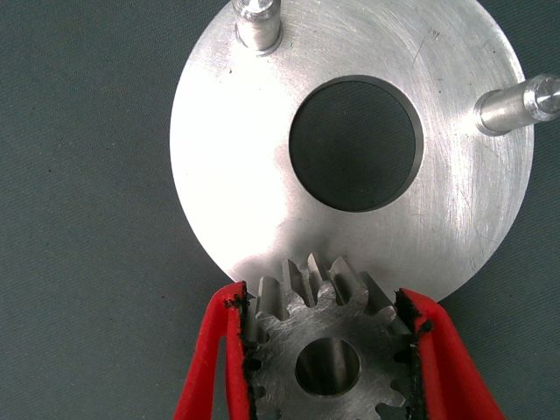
Distance, the grey planetary gear at x=328, y=338 to point x=499, y=99 in cm? A rough figure will do. Return JSON. -> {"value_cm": 10}
how far away is the grey planetary gear at x=328, y=338 from the camera in this shot
In cm, please. A rough figure will do. Return JSON. -> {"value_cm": 8}
what is distance of point x=499, y=99 to the camera
In cm, please. A rough figure will do. Return JSON. -> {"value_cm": 11}
What is the distance between the camera and point x=345, y=114 in cm? A rough figure will do. Return JSON. -> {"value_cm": 13}
What distance is there between point x=345, y=114 and point x=98, y=123 in cm? A rough figure will do. Return JSON. -> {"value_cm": 9}
What depth does the camera see point x=98, y=123 at in cm? A rough figure will do. Return JSON. -> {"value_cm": 13}
how far is point x=485, y=290 from point x=135, y=254 in real life
In cm, please. A rough figure will do. Return JSON. -> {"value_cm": 14}
is point x=135, y=254 closer than 30cm to the camera
Return JSON. -> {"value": true}
